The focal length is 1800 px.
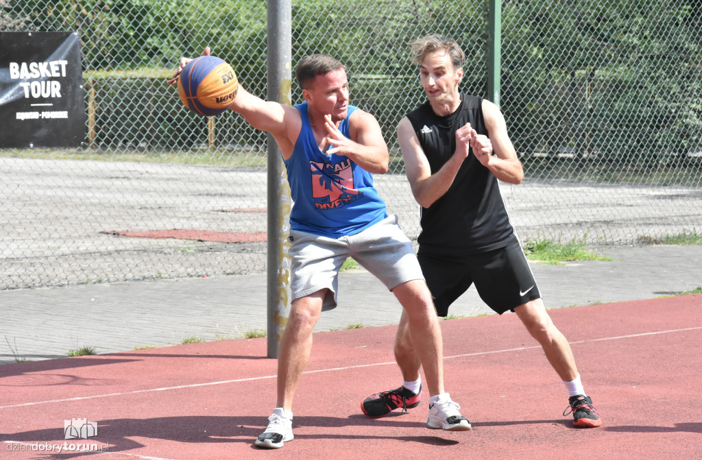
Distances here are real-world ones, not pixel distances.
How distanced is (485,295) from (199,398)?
2046 millimetres

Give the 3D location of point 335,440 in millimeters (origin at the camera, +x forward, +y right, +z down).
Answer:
(9062, -78, 1061)

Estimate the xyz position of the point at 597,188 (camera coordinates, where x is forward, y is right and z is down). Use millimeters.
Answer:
(35812, 4911, -820)

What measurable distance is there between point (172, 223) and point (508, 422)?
18332 mm

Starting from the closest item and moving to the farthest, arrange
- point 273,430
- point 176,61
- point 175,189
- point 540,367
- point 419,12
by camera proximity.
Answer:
point 273,430, point 540,367, point 419,12, point 176,61, point 175,189

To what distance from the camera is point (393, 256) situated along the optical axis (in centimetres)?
926

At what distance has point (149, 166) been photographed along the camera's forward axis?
40.7m

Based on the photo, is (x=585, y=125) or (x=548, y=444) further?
(x=585, y=125)

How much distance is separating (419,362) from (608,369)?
233 cm

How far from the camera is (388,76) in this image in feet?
83.8

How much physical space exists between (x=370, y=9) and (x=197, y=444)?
15995 millimetres

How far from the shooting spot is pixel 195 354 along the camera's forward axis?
12852 mm

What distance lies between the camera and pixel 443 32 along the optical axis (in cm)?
2489

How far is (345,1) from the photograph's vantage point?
23016mm

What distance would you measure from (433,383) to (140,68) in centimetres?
1951

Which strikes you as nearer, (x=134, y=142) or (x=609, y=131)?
(x=609, y=131)

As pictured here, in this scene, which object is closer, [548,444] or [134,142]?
[548,444]

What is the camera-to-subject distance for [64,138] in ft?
51.5

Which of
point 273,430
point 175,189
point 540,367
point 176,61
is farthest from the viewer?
point 175,189

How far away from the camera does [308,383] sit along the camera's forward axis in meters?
11.3

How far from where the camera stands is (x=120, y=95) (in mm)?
30516

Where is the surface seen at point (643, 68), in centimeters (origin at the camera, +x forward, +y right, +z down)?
(2737, 445, -245)

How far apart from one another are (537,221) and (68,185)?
15605mm
